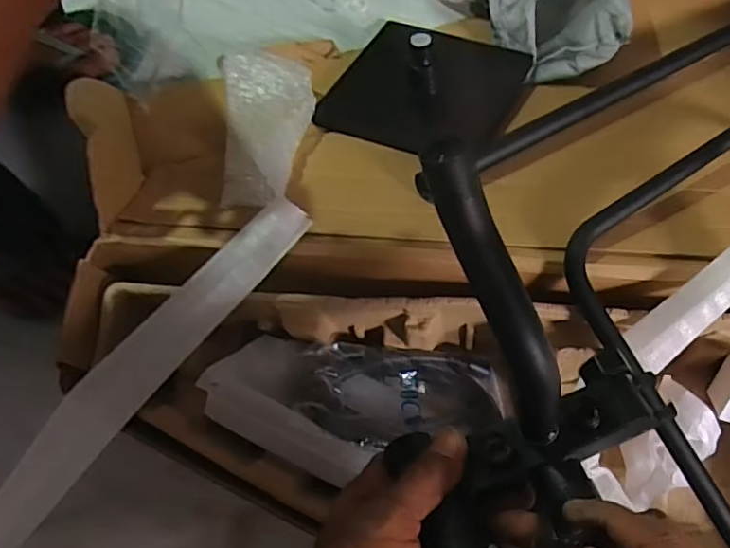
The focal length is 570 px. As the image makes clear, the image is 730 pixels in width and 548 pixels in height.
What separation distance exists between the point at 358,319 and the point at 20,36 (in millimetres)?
334

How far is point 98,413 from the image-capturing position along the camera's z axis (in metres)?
0.517

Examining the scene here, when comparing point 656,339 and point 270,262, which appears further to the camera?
point 270,262

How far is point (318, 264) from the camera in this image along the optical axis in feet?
1.793

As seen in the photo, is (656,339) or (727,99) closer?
(656,339)

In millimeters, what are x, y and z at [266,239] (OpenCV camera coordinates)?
(-81, -26, 542)

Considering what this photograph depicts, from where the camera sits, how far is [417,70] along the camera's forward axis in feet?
2.296

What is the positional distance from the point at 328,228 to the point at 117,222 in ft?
0.654

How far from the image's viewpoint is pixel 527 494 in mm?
338

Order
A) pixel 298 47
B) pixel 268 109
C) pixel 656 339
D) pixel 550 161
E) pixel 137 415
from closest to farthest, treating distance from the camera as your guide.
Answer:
pixel 656 339 < pixel 137 415 < pixel 550 161 < pixel 268 109 < pixel 298 47

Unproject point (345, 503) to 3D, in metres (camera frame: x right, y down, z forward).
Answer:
(-0.010, 0.123, 0.299)

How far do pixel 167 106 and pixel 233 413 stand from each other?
1.304 ft

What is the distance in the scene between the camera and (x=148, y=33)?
85.4cm

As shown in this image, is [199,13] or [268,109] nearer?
[268,109]

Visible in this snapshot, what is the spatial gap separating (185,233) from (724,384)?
1.835ft

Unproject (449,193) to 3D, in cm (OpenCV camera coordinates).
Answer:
(3.8, -3.4, 25.6)

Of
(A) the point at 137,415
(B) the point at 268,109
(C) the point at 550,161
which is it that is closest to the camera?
(A) the point at 137,415

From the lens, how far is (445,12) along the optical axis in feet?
2.720

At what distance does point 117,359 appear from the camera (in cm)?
52.6

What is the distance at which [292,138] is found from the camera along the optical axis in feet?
2.218

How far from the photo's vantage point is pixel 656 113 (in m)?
0.659

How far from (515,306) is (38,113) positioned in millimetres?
725

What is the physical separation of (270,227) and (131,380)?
0.174 metres
